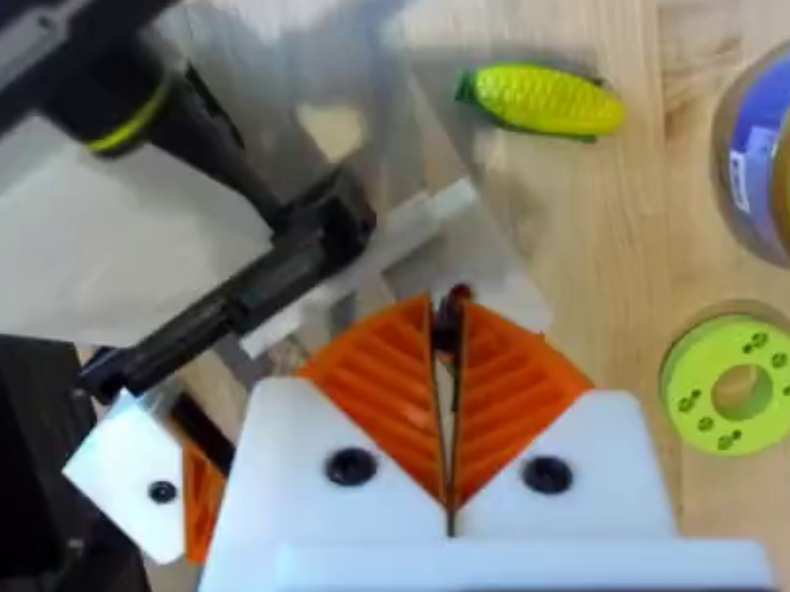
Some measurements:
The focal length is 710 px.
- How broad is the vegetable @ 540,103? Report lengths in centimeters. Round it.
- roughly 3 cm
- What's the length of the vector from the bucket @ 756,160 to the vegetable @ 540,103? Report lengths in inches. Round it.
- roughly 4 in
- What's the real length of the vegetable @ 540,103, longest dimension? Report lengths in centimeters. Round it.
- roughly 9 cm
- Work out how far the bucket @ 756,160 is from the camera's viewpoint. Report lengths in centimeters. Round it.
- roughly 34 cm
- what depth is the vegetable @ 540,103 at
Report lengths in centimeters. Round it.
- roughly 36 cm
